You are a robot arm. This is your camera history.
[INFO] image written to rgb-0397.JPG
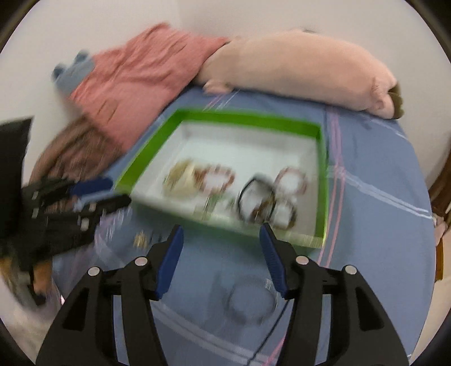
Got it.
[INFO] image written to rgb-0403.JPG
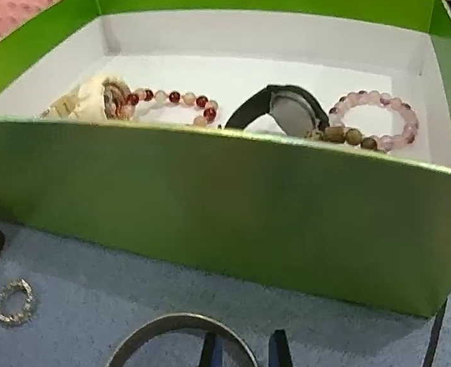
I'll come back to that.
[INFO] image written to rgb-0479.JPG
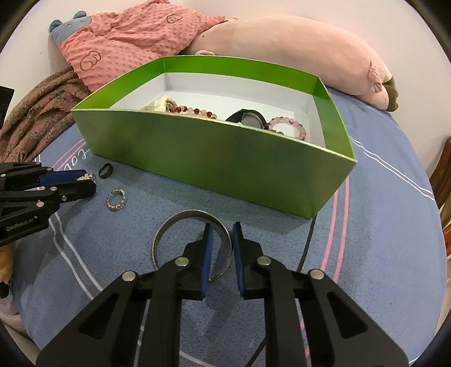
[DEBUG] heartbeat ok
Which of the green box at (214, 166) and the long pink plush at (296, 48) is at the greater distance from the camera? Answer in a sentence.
Of the green box at (214, 166) and the long pink plush at (296, 48), the more remote from the camera is the long pink plush.

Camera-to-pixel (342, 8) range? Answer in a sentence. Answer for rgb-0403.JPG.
Relative to the camera, pixel (342, 8) sits at a depth of 24.9 cm.

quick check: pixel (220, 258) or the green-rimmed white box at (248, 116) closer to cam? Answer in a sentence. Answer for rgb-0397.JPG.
Looking at pixel (220, 258) and the green-rimmed white box at (248, 116), what sits nearer the lens is pixel (220, 258).

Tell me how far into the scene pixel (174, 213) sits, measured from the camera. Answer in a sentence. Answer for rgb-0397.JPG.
The z-distance from the camera to pixel (174, 213) is 18.9 cm.

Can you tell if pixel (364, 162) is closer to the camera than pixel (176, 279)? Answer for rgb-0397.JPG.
No

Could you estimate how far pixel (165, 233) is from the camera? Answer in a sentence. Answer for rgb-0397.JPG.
The camera's distance to pixel (165, 233) comes out to 24.3 cm.

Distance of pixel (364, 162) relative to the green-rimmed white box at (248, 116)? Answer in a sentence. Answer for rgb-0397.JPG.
The distance from the green-rimmed white box at (248, 116) to pixel (364, 162) is 26.3 cm.

